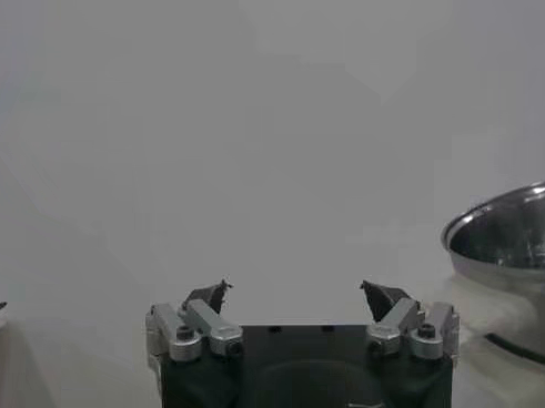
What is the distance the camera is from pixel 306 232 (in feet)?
2.078

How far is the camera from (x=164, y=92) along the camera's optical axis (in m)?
0.584

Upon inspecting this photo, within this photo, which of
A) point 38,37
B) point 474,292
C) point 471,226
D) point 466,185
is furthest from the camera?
point 466,185

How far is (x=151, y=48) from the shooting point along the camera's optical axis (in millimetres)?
573

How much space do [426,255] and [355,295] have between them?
0.482 ft

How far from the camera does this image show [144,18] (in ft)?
1.860

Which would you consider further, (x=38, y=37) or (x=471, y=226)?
(x=38, y=37)

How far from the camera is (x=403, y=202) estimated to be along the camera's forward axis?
0.636m

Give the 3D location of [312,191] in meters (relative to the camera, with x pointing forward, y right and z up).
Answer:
(0.623, 0.068, 0.022)

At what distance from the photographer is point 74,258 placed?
0.612 m

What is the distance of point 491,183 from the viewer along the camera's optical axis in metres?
0.640

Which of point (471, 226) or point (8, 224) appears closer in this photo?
point (471, 226)

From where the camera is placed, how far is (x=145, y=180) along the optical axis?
0.601m

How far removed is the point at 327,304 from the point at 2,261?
0.557 metres

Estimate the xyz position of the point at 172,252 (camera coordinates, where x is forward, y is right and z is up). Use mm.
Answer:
(622, -170, -82)

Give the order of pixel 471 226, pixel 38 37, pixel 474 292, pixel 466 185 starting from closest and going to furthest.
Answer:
1. pixel 474 292
2. pixel 471 226
3. pixel 38 37
4. pixel 466 185

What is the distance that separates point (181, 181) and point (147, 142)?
3.25 inches

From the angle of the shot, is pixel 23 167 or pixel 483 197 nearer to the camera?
pixel 23 167

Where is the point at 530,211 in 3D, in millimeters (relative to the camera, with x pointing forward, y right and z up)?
(417, 299, -8)

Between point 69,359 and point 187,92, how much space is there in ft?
1.658

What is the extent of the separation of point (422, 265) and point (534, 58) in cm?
40.1

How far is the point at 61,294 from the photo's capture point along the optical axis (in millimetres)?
619

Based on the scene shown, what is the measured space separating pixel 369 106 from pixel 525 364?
0.448 metres
